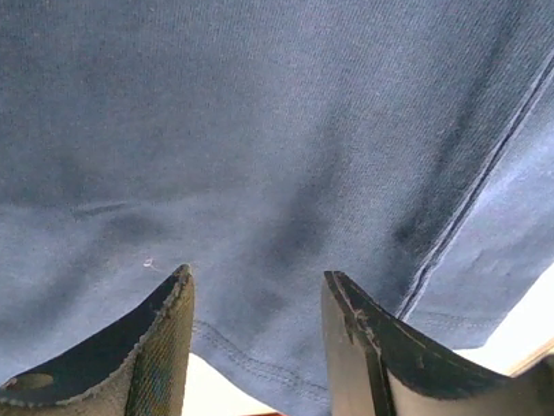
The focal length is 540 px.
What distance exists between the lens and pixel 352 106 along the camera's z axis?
126mm

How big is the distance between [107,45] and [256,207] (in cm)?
6.3

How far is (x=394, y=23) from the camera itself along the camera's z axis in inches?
4.32

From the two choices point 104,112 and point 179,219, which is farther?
point 179,219

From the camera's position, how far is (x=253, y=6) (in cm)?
10.4

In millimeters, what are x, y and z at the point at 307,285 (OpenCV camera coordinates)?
(9, 24, 169)

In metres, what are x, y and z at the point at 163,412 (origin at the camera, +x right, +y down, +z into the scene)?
(-0.021, 0.037, 0.097)

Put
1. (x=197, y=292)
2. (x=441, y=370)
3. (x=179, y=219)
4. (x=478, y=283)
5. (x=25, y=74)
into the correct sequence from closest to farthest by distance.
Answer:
(x=441, y=370)
(x=25, y=74)
(x=179, y=219)
(x=197, y=292)
(x=478, y=283)

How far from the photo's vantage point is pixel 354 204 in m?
0.142

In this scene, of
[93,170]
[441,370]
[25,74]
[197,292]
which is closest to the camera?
[441,370]

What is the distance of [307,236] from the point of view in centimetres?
15.6

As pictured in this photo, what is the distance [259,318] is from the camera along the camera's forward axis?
0.610 ft

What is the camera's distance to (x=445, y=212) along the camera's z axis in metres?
0.130

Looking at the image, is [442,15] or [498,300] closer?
[442,15]

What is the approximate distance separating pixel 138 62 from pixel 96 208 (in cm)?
4.8

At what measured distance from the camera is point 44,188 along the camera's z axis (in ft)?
0.425

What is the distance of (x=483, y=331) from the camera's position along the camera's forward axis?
9.65 inches

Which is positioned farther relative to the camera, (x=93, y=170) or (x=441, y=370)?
(x=93, y=170)

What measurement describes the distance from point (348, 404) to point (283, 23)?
7.4 centimetres

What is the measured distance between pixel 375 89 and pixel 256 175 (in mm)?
39

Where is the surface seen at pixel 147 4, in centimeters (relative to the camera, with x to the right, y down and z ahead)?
(-2.4, -3.8, 9.9)

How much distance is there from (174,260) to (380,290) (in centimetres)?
6.2

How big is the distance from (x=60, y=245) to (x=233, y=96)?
2.56 inches
